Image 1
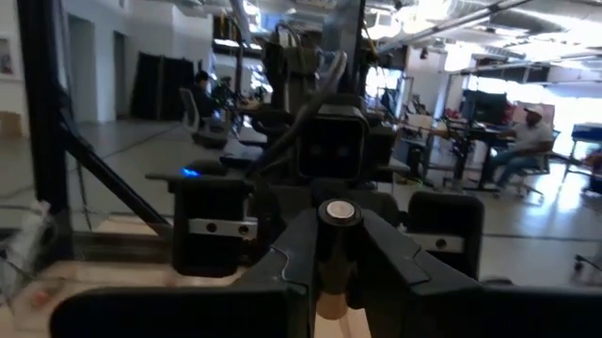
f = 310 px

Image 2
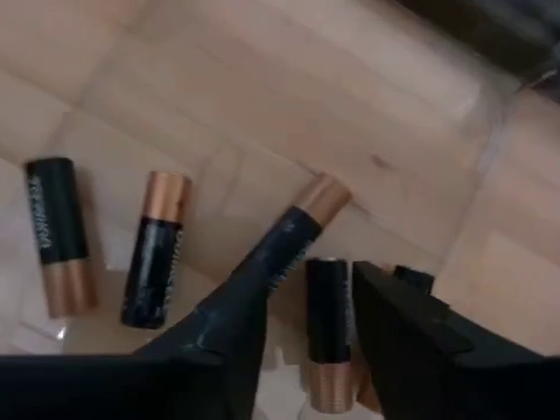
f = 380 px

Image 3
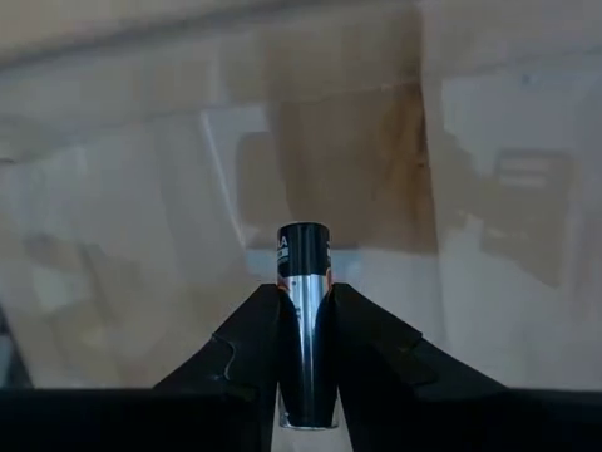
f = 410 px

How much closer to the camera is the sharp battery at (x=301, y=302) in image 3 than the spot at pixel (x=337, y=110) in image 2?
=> 5.4 cm
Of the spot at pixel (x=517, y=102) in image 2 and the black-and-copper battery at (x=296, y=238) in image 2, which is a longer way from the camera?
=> the spot at pixel (x=517, y=102) in image 2
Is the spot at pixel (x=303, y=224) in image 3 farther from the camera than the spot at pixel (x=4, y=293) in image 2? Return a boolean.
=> false
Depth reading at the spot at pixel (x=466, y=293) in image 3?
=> 13.6 cm
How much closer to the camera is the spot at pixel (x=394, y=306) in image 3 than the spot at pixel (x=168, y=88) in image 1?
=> 503.3 cm
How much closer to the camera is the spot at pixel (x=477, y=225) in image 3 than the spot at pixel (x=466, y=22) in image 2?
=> 2.0 cm
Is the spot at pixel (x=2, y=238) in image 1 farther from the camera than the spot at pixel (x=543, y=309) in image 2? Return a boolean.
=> true
